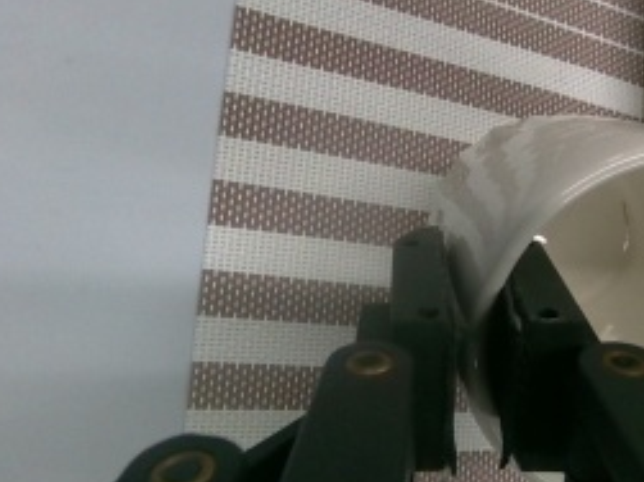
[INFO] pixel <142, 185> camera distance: 14.2 centimeters.
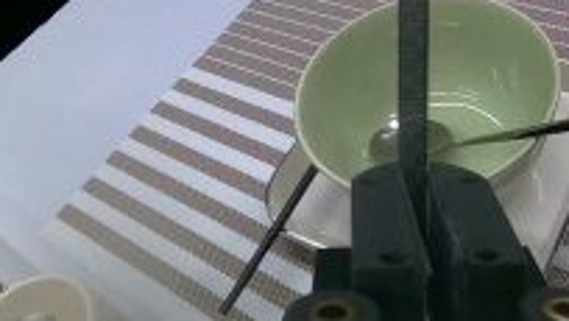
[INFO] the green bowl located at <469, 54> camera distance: 30.0 centimeters.
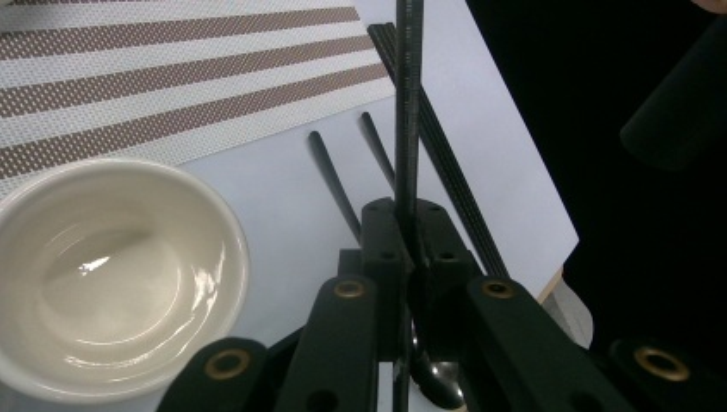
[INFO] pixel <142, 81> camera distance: 17.5 centimeters.
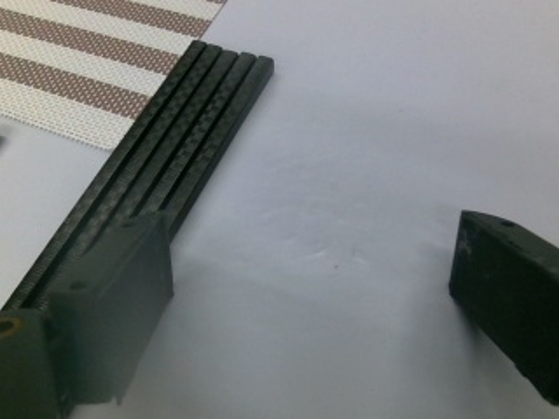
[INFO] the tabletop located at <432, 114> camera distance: 13.0 centimeters.
